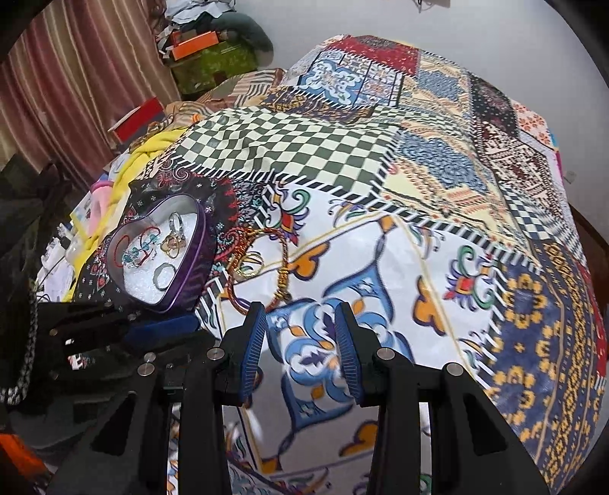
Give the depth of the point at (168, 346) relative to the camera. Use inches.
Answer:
4.7
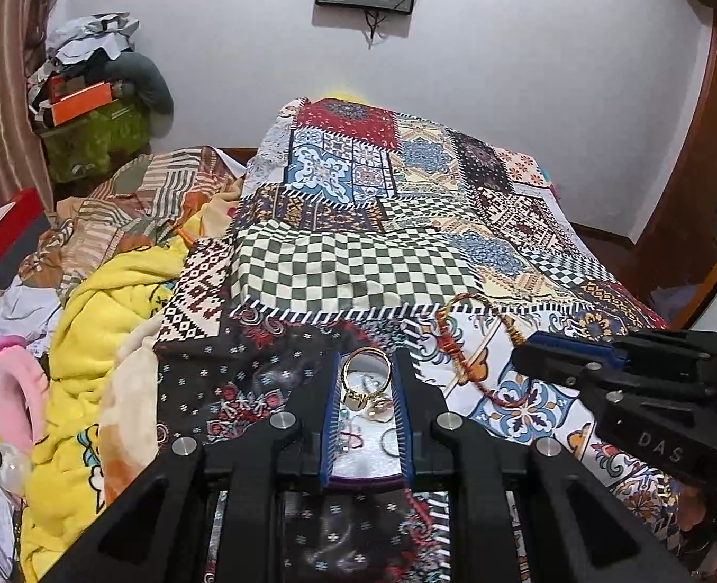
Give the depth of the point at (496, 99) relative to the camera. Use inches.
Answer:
49.0
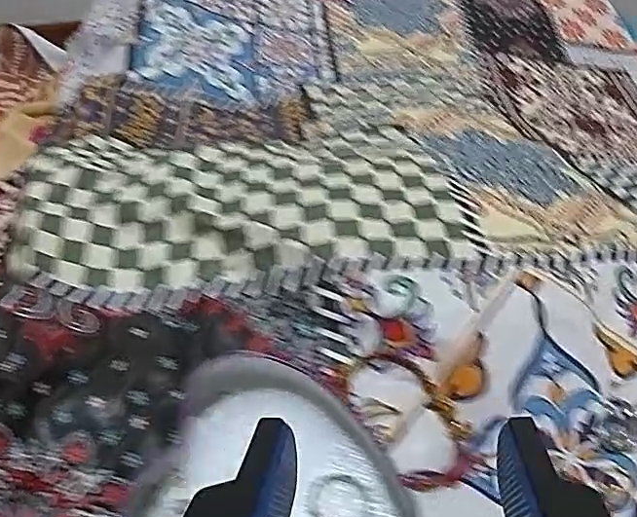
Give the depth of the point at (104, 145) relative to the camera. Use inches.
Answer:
15.9
